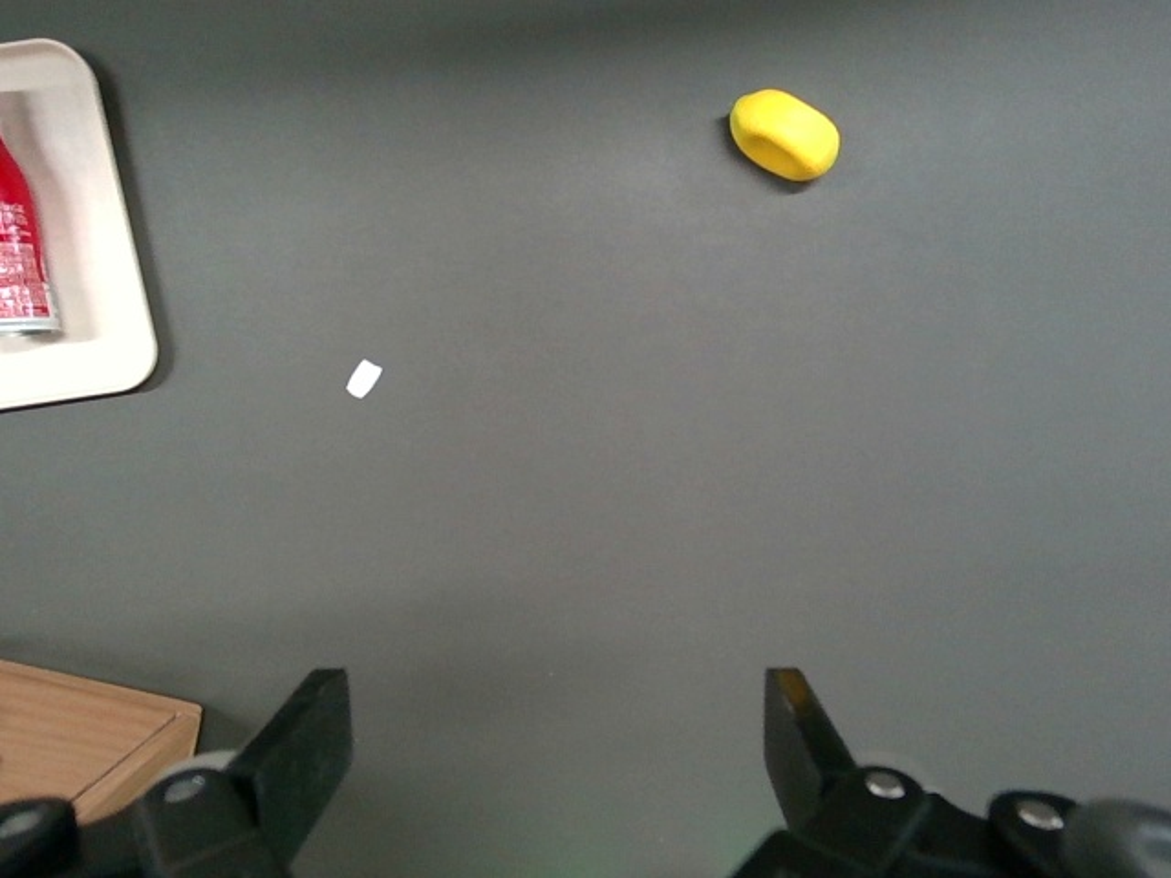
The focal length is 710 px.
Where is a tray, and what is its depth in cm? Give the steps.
Location: (92, 366)
Opposite edges: (78, 55), (78, 396)
Size in pixels = 396 − 55 = 341 px
Actual size ≈ 26.3 cm
Distance from the camera = focal length × actual size ÷ size in pixels = 710 × 26.3 ÷ 341 = 54.8 cm
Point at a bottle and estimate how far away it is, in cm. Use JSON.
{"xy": [22, 256], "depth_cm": 52.8}
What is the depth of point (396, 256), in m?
0.565
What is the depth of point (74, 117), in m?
0.547
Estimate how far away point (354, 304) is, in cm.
56.8
